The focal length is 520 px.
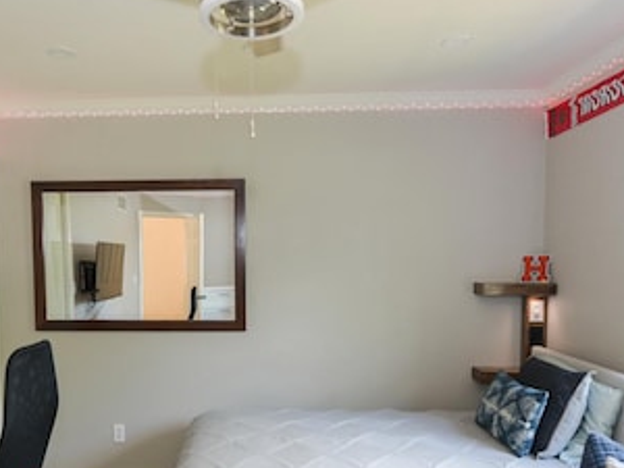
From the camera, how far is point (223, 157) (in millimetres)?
3395

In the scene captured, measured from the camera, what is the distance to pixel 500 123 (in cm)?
359

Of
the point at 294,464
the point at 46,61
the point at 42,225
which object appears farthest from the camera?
the point at 42,225

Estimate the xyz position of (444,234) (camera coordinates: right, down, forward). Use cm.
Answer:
(80, 3, 351)

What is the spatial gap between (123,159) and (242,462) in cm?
207

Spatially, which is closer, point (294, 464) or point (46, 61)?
point (294, 464)

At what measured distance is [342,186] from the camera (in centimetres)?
347

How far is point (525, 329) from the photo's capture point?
344 cm

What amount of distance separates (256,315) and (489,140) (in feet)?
6.01

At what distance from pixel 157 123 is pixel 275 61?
930mm

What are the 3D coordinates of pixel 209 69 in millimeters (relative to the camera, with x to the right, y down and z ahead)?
(-590, -876, 2946)

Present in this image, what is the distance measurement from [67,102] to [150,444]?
2271 mm

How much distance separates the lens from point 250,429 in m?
2.65

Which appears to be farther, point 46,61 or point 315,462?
point 46,61

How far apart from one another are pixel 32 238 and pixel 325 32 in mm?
2190

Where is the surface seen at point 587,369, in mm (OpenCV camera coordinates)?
(1339, 695, 2753)

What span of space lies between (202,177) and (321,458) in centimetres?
189

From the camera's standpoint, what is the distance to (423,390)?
3422 millimetres

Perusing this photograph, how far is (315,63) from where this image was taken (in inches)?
116

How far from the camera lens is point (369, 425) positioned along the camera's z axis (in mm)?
2815

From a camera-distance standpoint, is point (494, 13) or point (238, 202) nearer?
point (494, 13)

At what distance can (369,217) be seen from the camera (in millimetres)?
3475

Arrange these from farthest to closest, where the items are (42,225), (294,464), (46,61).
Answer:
1. (42,225)
2. (46,61)
3. (294,464)
